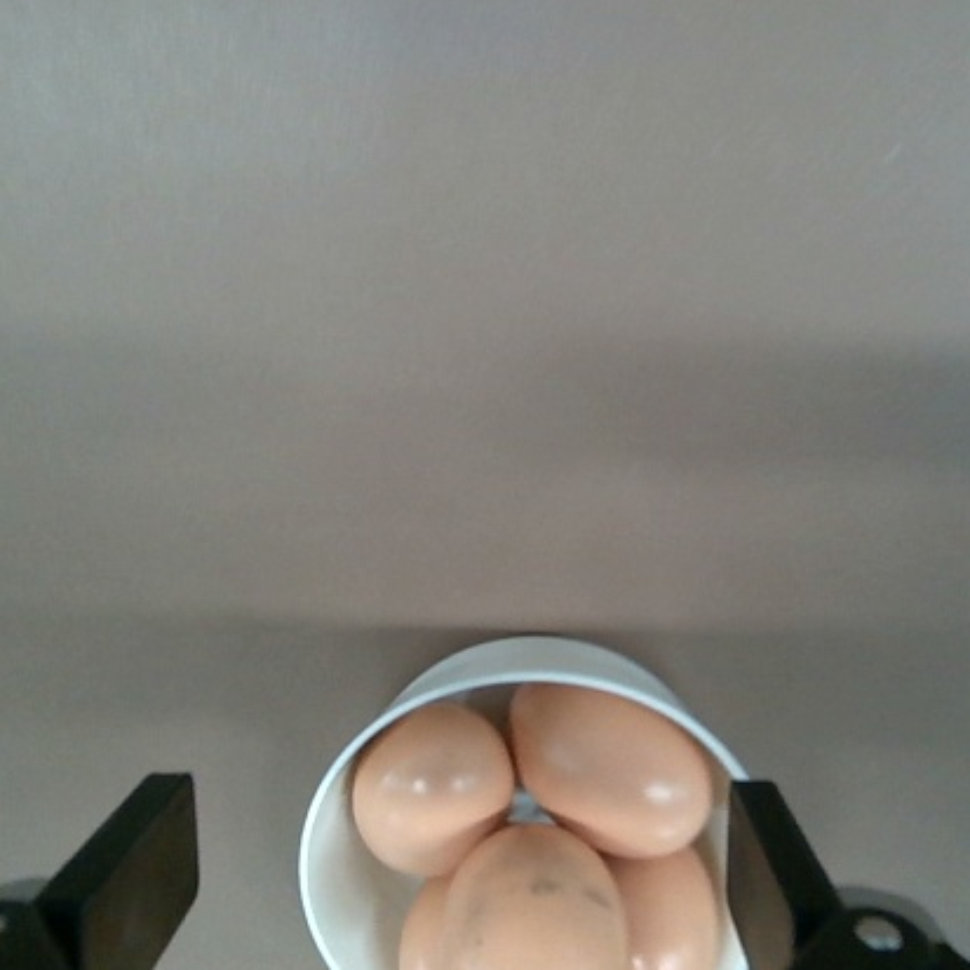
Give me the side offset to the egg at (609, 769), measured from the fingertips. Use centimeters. Right by 2.9 centimeters
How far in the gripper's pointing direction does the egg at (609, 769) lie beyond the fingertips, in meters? Approx. 0.042 meters
